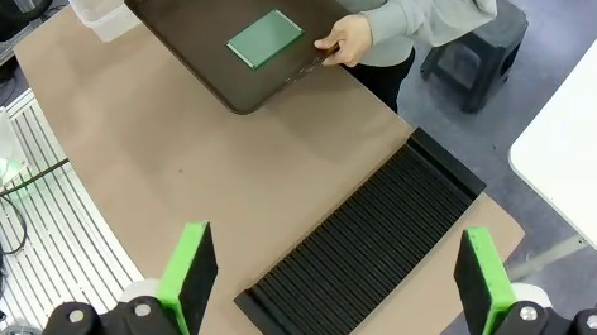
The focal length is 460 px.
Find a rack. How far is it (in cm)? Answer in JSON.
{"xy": [361, 245], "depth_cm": 80.0}
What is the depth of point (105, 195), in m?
0.849
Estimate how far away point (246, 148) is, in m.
0.907
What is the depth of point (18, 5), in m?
1.818
